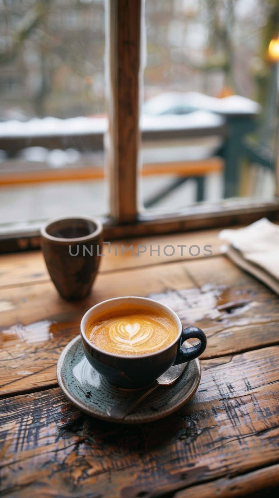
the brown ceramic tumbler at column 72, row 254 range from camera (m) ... 0.71
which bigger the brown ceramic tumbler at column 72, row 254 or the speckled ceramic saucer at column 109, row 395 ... speckled ceramic saucer
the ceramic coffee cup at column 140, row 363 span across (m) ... 0.08
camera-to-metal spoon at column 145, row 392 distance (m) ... 0.56
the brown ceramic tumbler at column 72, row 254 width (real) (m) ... 0.07
